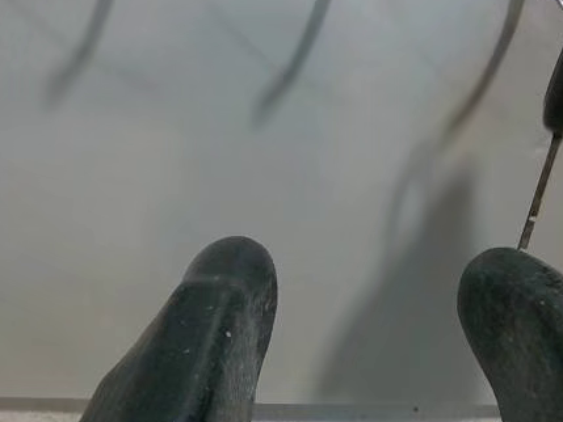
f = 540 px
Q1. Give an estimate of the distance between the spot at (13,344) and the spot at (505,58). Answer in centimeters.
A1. Straight-line distance, the spot at (13,344) to the spot at (505,58): 18.7 cm.

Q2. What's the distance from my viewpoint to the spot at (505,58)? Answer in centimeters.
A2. From where the picture was taken, the spot at (505,58) is about 16.1 cm away.

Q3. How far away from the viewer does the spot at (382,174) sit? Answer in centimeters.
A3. The distance from the camera to the spot at (382,174) comes out to 17.2 cm.

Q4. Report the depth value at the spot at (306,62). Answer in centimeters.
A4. The spot at (306,62) has a depth from the camera of 16.0 cm.

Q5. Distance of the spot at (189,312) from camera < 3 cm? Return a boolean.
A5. false

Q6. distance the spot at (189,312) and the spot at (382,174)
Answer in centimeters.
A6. As the crow flies, the spot at (189,312) to the spot at (382,174) is 11.2 cm.

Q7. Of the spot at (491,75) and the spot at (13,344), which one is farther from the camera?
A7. Comparing the spot at (491,75) and the spot at (13,344), the more distant object is the spot at (13,344).

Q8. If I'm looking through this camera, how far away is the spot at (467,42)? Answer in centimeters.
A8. From where the picture was taken, the spot at (467,42) is about 16.0 cm away.

